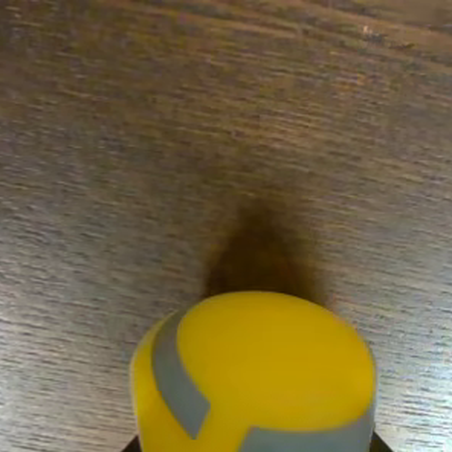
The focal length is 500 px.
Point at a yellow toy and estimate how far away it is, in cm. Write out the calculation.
Position in the image: (254, 367)
Edges: (138, 420), (371, 420)
Apparent span = 371 − 138 = 233 px
Physical span ≈ 3.9 cm
Depth = focal length × physical span ÷ apparent span = 500 × 3.9 ÷ 233 = 8.4 cm
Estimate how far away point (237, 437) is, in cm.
7.4
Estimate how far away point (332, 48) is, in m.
0.10
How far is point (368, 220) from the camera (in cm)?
11.0
